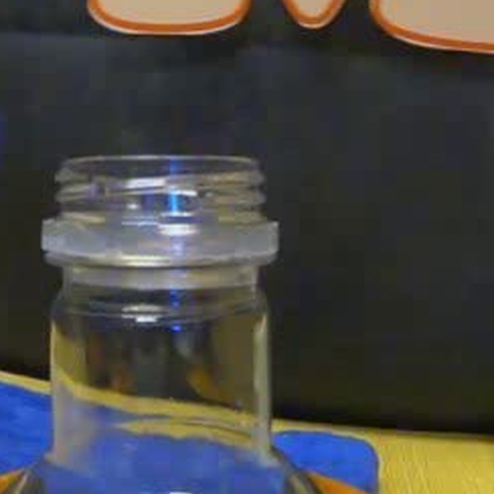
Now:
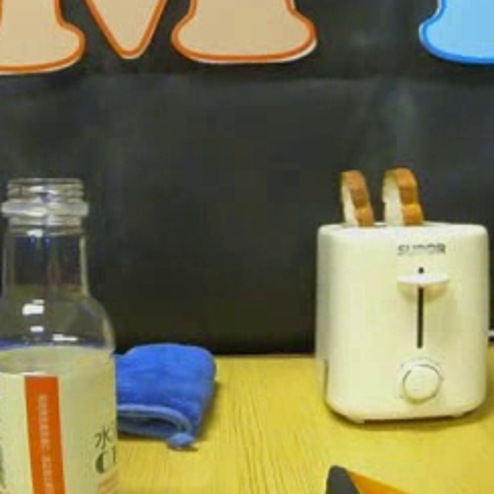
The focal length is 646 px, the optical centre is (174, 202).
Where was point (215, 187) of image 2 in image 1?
[417, 218]
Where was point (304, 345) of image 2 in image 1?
[486, 427]
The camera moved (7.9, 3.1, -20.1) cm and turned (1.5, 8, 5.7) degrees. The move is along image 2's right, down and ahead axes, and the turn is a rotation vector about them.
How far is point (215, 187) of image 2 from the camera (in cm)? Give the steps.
Match in image 1: (417, 218)
Lens distortion: too large to triangulate
Depth by eye ≈ 71.2 cm
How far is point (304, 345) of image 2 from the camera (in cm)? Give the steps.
Match in image 1: (486, 427)
Lens distortion: too large to triangulate
Depth by eye ≈ 72.7 cm
